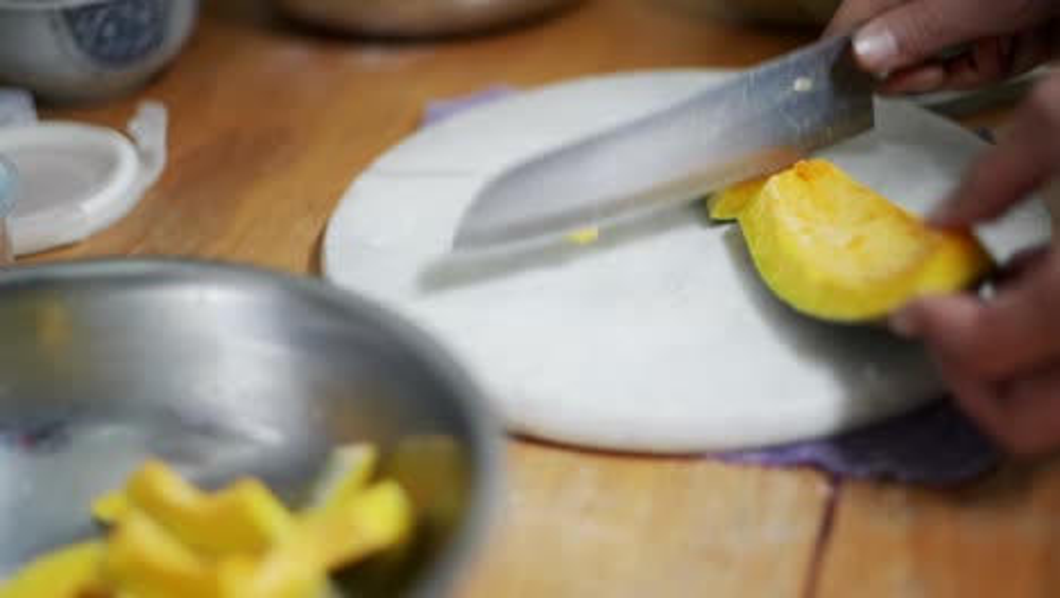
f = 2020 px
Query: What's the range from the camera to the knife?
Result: around 0.837 m
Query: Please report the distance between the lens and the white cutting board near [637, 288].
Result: around 0.831 m
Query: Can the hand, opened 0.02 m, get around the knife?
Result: nope
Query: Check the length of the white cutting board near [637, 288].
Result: around 0.289 m
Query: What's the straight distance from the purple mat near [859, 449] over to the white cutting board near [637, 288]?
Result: around 0.123 m
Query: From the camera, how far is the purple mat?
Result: around 0.759 m
